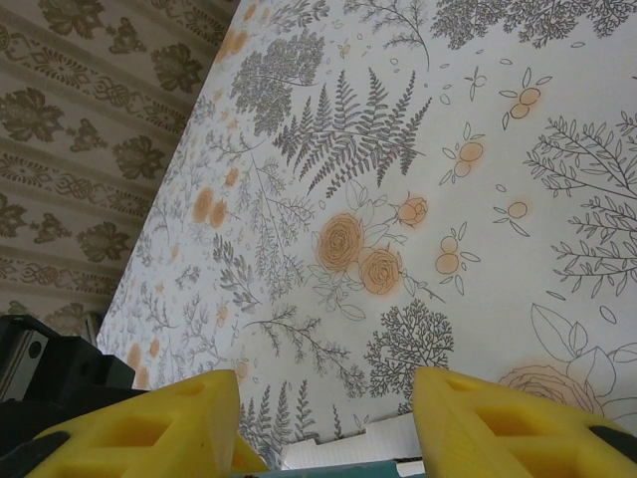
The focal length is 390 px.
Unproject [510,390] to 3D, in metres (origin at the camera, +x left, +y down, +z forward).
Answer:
(-0.037, 0.030, 0.076)

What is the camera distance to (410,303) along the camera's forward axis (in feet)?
0.690

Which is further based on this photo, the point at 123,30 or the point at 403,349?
the point at 123,30

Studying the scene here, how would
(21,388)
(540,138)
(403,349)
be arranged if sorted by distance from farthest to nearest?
(403,349), (540,138), (21,388)

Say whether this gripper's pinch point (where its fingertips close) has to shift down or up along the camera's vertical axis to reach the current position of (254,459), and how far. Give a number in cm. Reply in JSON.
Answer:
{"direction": "down", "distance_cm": 3.9}

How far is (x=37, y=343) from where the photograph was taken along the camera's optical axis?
14.3 cm

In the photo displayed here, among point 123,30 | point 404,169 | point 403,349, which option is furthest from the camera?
point 123,30

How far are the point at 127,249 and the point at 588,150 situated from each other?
0.619 metres

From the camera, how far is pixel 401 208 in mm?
231

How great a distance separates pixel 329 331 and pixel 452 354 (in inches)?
3.26

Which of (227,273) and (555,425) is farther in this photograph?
(227,273)

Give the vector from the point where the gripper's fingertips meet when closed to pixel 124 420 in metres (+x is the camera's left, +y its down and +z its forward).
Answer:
(0.037, -0.003, -0.024)

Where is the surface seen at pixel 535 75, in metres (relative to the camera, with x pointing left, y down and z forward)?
(-0.107, -0.081, 0.192)

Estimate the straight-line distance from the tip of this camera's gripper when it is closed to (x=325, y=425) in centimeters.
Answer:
15.6

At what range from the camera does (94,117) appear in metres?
0.520

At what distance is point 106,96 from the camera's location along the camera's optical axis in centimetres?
51.9

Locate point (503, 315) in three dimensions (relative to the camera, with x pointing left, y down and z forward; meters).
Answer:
(-0.082, 0.035, 0.175)

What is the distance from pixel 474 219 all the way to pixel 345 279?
0.088m

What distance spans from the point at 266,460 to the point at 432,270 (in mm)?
170

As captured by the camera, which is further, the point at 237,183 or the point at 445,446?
the point at 237,183

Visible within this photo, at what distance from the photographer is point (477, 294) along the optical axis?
186 millimetres

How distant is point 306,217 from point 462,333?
0.476ft

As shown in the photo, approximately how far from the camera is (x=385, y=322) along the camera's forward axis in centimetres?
21.8

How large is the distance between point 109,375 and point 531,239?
197 mm

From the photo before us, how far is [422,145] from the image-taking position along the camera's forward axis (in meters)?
0.230

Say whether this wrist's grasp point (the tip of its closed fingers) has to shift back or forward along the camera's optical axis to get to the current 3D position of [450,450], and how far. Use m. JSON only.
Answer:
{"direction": "back", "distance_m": 0.023}

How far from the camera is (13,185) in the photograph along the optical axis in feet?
1.636
